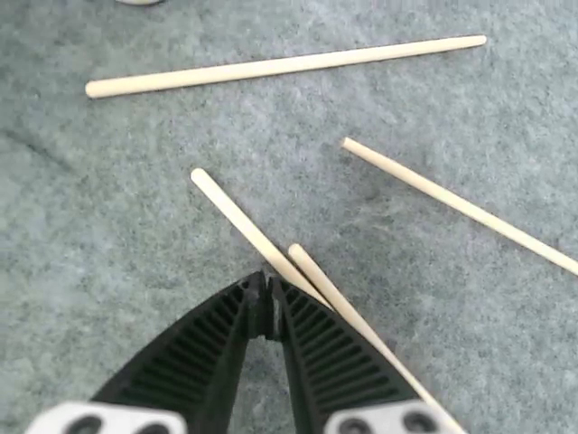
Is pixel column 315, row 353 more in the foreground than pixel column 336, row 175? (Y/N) Y
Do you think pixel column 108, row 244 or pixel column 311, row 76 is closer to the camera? Pixel column 108, row 244
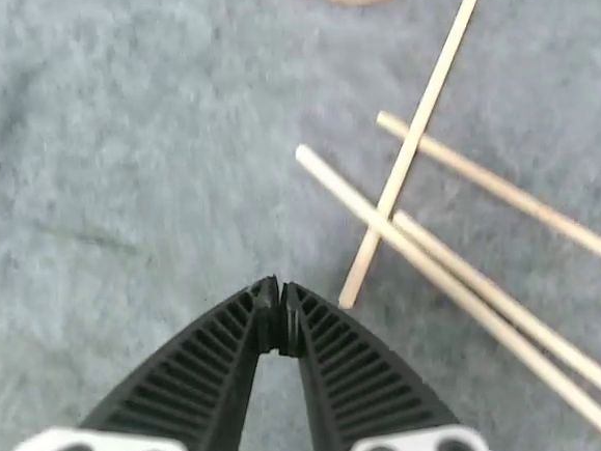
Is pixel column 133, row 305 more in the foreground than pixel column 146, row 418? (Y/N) N
